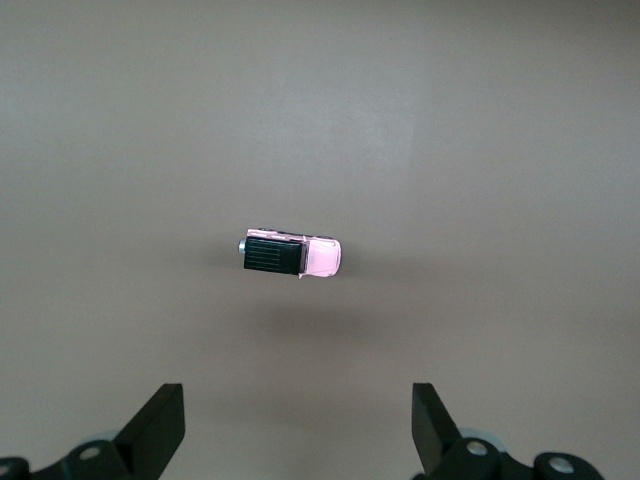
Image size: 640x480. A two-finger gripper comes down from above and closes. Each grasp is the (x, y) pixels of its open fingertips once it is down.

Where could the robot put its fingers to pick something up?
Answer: [[289, 277], [295, 227]]

